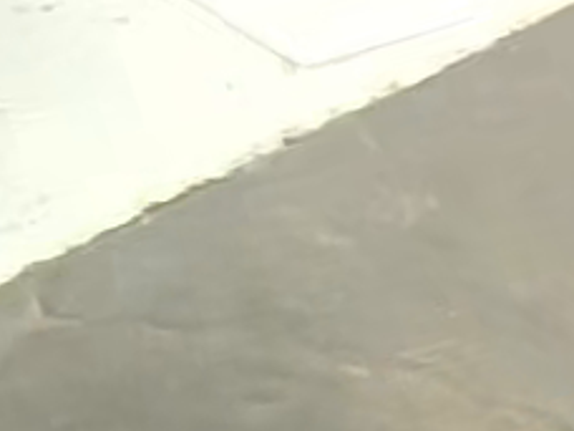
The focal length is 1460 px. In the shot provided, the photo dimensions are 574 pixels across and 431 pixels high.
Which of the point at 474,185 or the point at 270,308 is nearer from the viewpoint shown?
the point at 270,308

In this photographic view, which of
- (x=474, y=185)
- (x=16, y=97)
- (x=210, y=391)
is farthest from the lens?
(x=16, y=97)

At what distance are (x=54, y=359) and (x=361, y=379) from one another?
5.86 inches

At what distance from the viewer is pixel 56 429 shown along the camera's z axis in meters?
0.677

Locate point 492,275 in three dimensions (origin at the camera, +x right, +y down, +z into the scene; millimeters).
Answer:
(106, 31, 779)

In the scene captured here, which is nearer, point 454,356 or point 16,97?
point 454,356

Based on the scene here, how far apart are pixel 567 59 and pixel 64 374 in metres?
0.412

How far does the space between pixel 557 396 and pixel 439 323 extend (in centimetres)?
7.0

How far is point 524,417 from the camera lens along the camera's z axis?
27.73 inches

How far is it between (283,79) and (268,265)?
0.204 m

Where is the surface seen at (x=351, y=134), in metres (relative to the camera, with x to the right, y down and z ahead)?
(0.038, -0.048, 0.874)

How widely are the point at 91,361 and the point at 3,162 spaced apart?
20.5 centimetres

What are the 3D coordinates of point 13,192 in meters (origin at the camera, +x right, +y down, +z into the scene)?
(-0.161, -0.013, 0.856)

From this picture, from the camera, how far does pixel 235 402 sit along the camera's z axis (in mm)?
701

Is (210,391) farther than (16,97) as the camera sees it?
No

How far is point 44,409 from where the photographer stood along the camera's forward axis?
68.6cm

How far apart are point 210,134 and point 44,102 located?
109 millimetres

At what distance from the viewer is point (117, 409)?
69.3 cm

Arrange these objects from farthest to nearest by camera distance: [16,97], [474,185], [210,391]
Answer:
[16,97] > [474,185] > [210,391]

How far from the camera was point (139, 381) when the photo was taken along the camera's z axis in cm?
70.8

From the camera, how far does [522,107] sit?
35.34 inches

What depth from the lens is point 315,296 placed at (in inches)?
29.74

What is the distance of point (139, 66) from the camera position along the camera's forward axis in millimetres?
962
